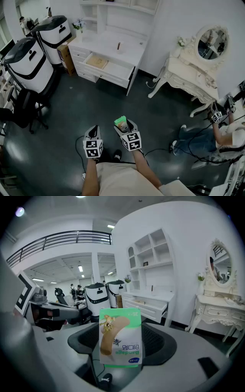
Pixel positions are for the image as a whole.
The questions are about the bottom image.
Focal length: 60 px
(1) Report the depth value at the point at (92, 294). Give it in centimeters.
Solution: Approximately 131.1 centimeters.
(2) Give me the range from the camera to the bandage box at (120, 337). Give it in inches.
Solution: The depth is 2.9 inches.
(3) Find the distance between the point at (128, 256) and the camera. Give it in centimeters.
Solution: The point at (128, 256) sits about 131.8 centimeters away.
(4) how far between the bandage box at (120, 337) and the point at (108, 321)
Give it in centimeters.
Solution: It comes to 3.2 centimeters.
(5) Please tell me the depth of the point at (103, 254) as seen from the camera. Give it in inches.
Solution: 84.1 inches from the camera.
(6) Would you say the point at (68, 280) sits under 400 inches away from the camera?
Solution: Yes
